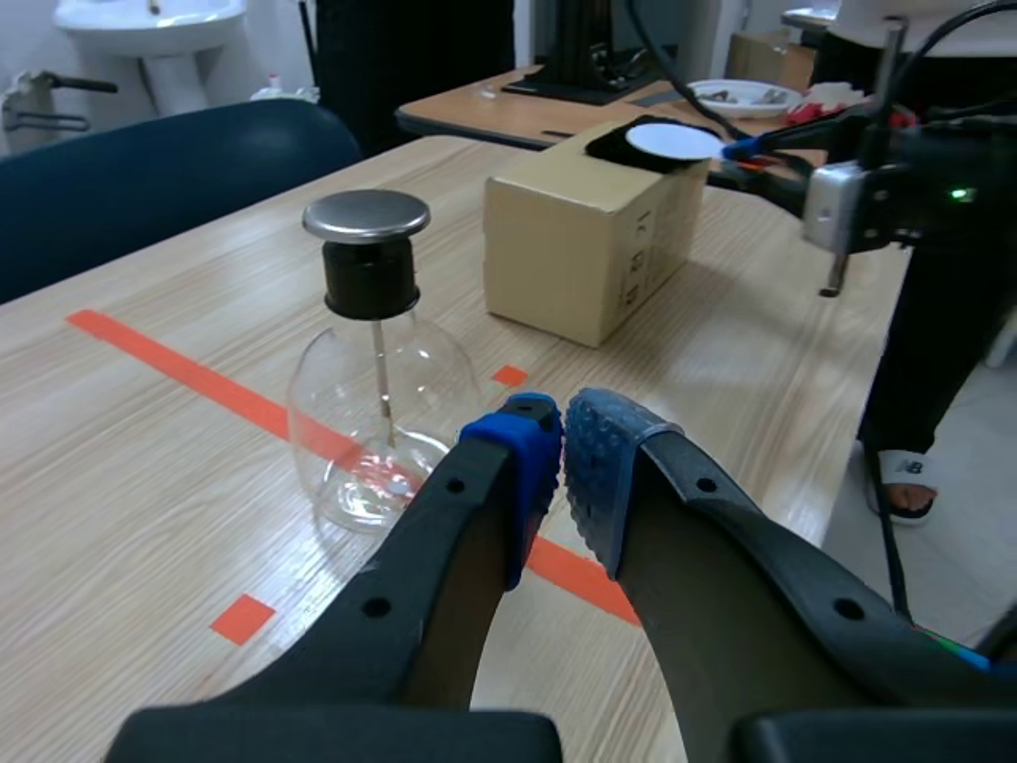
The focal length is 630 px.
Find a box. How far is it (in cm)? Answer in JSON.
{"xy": [591, 239], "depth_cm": 39.9}
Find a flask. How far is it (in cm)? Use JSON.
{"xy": [383, 431], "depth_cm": 27.9}
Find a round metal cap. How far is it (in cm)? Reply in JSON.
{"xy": [367, 215], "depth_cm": 24.2}
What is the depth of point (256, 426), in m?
0.375
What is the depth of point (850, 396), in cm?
40.1
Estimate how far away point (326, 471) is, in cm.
28.7
